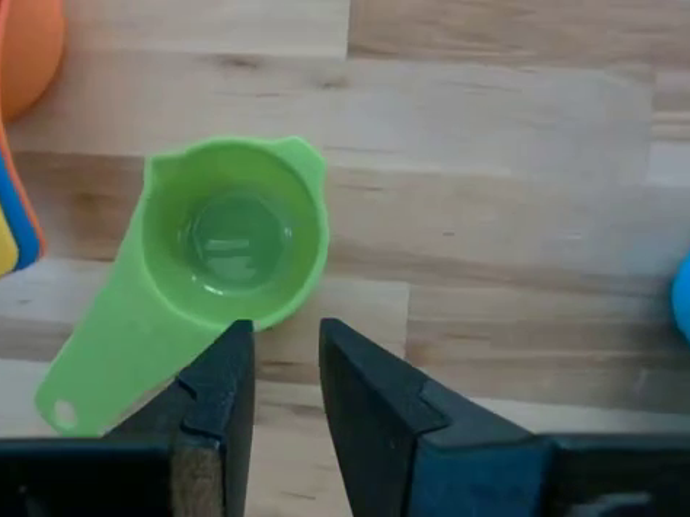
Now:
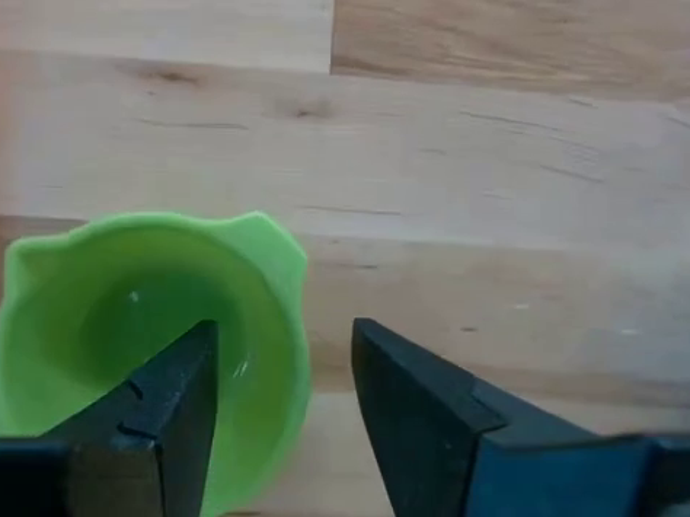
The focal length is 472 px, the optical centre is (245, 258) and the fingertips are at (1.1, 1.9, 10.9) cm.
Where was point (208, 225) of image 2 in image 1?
[266, 143]
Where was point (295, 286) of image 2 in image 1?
[319, 181]
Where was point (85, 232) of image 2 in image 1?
[194, 147]
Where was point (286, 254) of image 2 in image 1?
[313, 161]
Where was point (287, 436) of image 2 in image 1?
[305, 289]
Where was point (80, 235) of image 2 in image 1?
[192, 149]
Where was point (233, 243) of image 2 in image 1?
[281, 156]
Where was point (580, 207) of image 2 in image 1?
[533, 146]
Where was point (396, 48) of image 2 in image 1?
[395, 38]
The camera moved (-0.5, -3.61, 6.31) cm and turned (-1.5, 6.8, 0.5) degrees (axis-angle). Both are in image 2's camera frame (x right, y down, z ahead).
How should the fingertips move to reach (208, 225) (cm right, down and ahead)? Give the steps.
Match in image 1: (266, 143)
Lens distortion: small
Corrected for the turn = (266, 143) rotated by (1.5, -6.8, -0.5) degrees = (209, 130)
Parallax in y = 130 - 225 = -95 px
Pixels from centre = 130 - 258 = -128 px
Depth = (focal length * move down - pixels from centre * move ahead) / parallax = (472 * (-3.61) - (-128) * 6.31) / (-95) = (-1703.92 - (-807.68)) / (-95) = -896.24 / (-95) = 9.4 cm
Right of the camera = (x - centre x) * depth / focal length = (208 - 245) * 9.4 / 472 = -0.7 cm
Down from the camera = (y - centre y) * depth / focal length = (225 - 258) * 9.4 / 472 = -0.7 cm
From the fingertips = (right, down, depth) - fingertips = (-0.7, -0.7, 9.4) - (1.1, 1.9, 10.9) = (-1.8, -2.6, -1.5) cm
Between the fingers? no
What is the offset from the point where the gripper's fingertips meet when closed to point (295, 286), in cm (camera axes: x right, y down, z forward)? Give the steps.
Match in image 1: (319, 181)
Lens distortion: small
Corrected for the turn = (319, 181) rotated by (1.5, -6.8, -0.5) degrees = (262, 169)
Parallax in y = 169 - 286 = -117 px
Pixels from centre = 169 - 258 = -89 px
Depth = (focal length * move down - pixels from centre * move ahead) / parallax = (472 * (-3.61) - (-89) * 6.31) / (-117) = (-1703.92 - (-561.59)) / (-117) = -1142.33 / (-117) = 9.8 cm
Right of the camera = (x - centre x) * depth / focal length = (295 - 245) * 9.8 / 472 = 1.0 cm
Down from the camera = (y - centre y) * depth / focal length = (286 - 258) * 9.8 / 472 = 0.6 cm
From the fingertips = (right, down, depth) - fingertips = (1.0, 0.6, 9.8) - (1.1, 1.9, 10.9) = (-0.1, -1.3, -1.1) cm
Between the fingers? maybe
